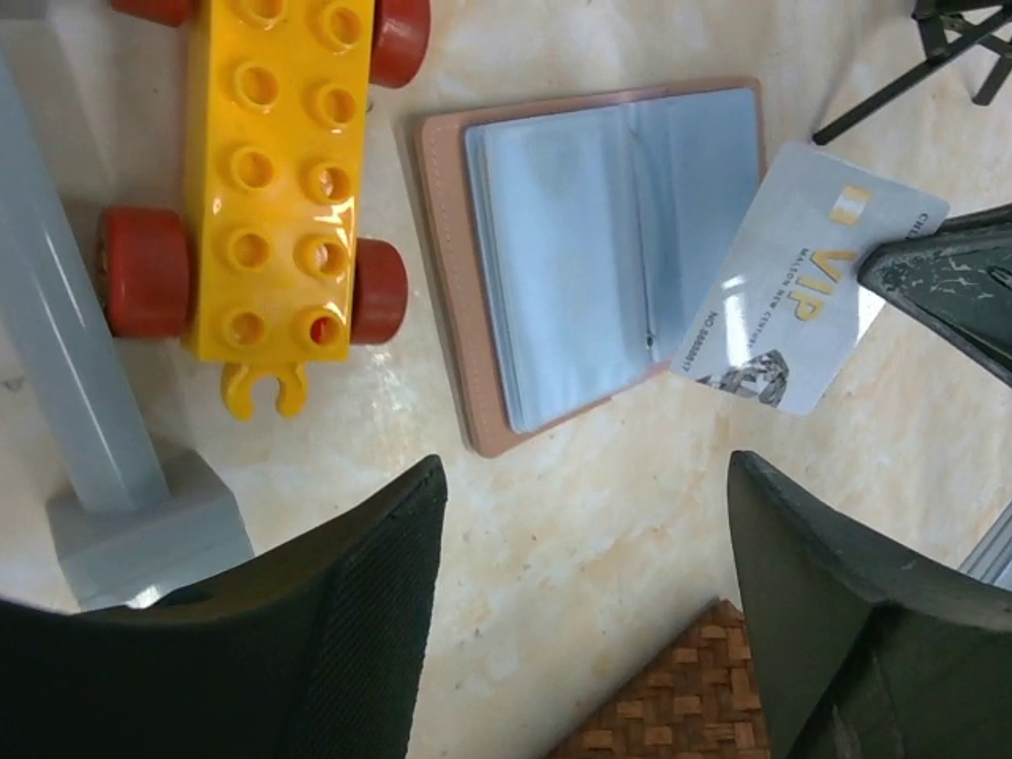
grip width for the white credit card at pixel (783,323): 0.05m.
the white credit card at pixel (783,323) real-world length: 0.08m.
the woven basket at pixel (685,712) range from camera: 0.29m.
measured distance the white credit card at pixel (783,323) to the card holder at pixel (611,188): 0.07m.
